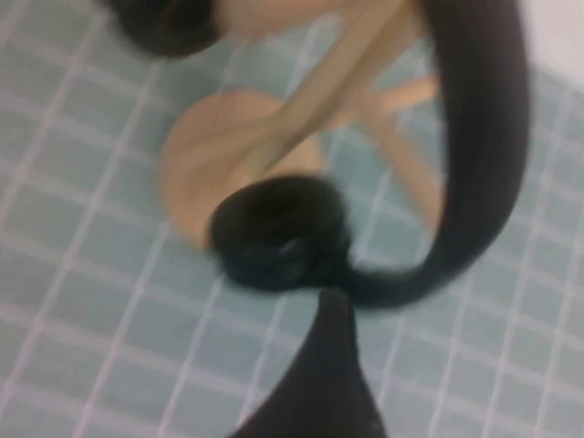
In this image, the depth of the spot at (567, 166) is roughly 0.525 meters.
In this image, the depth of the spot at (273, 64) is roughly 0.431 meters.
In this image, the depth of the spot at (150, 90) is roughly 0.385 meters.
